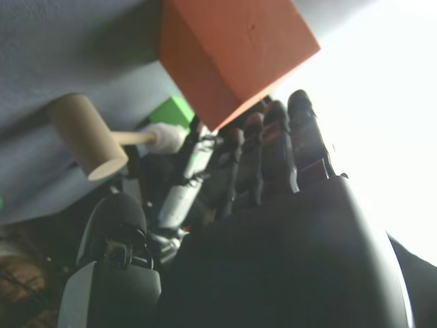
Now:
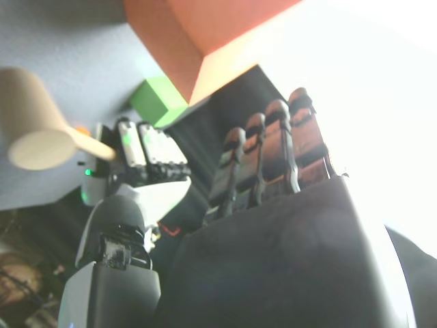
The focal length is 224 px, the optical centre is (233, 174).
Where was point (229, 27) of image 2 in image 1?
[260, 79]
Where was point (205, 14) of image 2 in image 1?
[242, 69]
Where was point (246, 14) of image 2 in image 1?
[274, 68]
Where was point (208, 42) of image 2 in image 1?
[245, 92]
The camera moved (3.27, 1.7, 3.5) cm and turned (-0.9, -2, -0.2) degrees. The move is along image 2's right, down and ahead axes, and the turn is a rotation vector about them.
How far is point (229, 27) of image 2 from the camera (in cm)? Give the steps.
Match in image 1: (260, 79)
Lens distortion: small
Corrected for the turn = (260, 79) rotated by (0.9, 2, 0.2) degrees = (269, 74)
Disparity in y = 74 - 27 = 47 px
Pixels from centre = 74 - 174 = -100 px
Depth = (focal length · move down - pixels from centre · move ahead) / disparity = (224 · 1.7 - (-100) · 3.5) / 47 = (380.8 - (-350)) / 47 = 730.8 / 47 = 15.5 cm
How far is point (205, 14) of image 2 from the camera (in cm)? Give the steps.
Match in image 1: (242, 69)
Lens distortion: small
Corrected for the turn = (242, 69) rotated by (0.9, 2, 0.2) degrees = (250, 65)
Disparity in y = 65 - 14 = 51 px
Pixels from centre = 65 - 174 = -109 px
Depth = (focal length · move down - pixels from centre · move ahead) / disparity = (224 · 1.7 - (-109) · 3.5) / 51 = (380.8 - (-381.5)) / 51 = 762.3 / 51 = 14.9 cm
